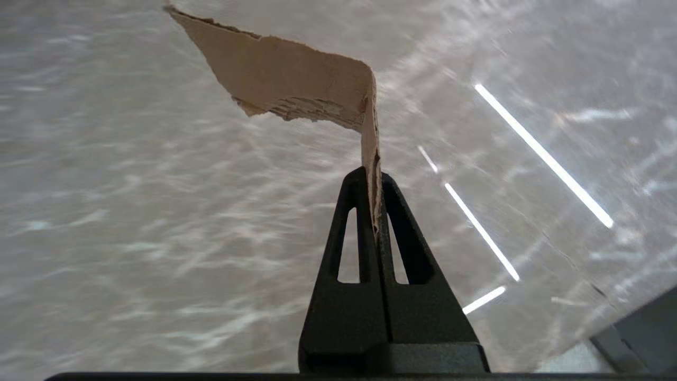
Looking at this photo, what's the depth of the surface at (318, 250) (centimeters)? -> 22.7 cm
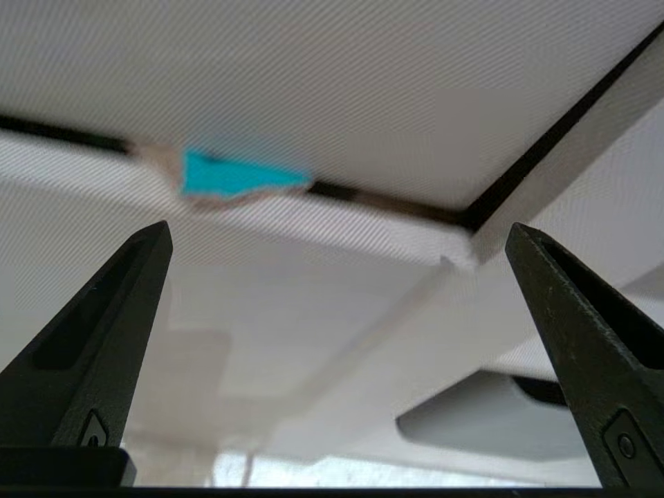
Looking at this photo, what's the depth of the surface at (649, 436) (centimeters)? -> 7.6 cm
